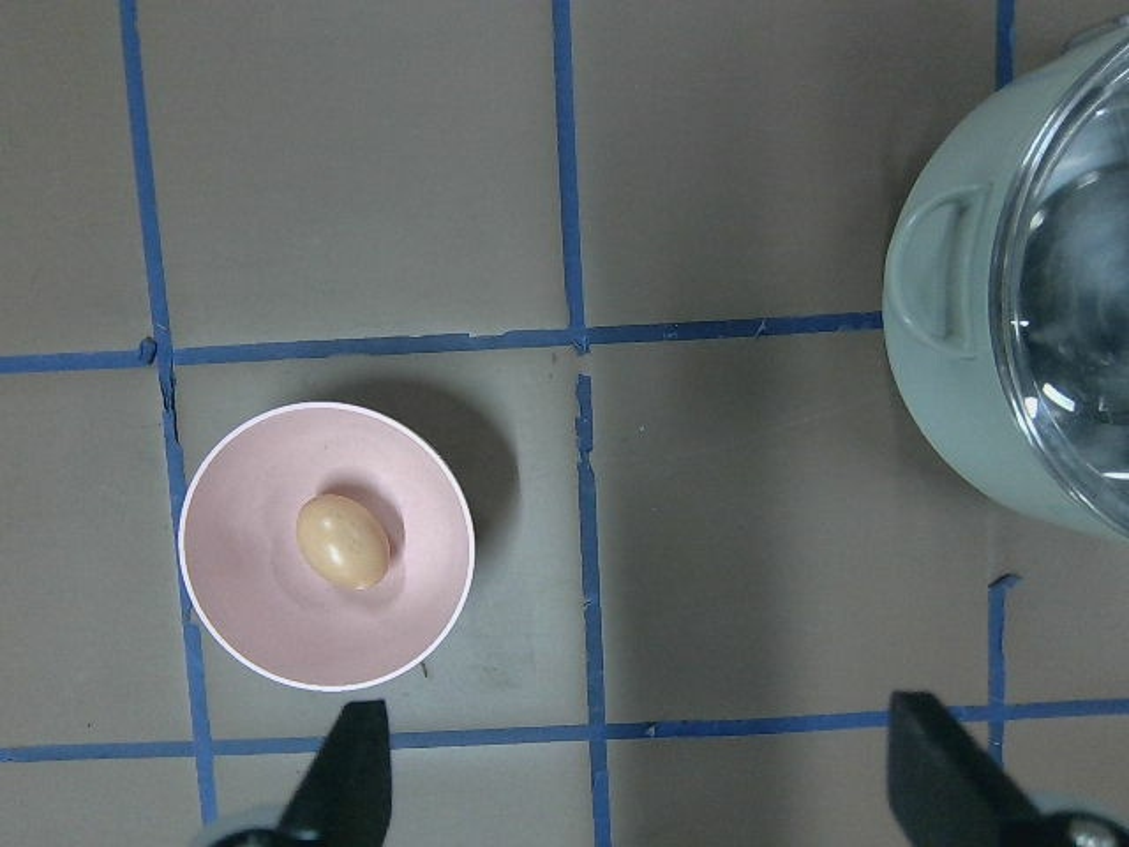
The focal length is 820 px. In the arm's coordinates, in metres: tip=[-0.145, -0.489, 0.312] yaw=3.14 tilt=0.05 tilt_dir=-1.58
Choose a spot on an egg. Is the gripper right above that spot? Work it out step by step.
Egg: pixel (343, 542)
Going straight down, the gripper lands at: (595, 491)
Error right in the picture ≈ -0.138 m
Error up in the picture ≈ -0.021 m
Picture right, in the arm's axes = (cos(yaw), sin(yaw)) = (cos(3.14), sin(3.14)) = (-1.000, 0.002)
Picture up, in the arm's axes = (-sin(yaw), cos(yaw)) = (-0.002, -1.000)
Move = error right × picture right + error up × picture up = -0.138 × (-1.000, 0.002) + (-0.021) × (-0.002, -1.000) = (0.138, 0.021) m
Goal = tip + move = (-0.145, -0.489) + (0.138, 0.021) = (-0.007, -0.468) m
Distance to move = √(0.138² + 0.021²) = 0.140 m
Lined up (within 0.02 m)? 0.140 ≥ 0.02, so no
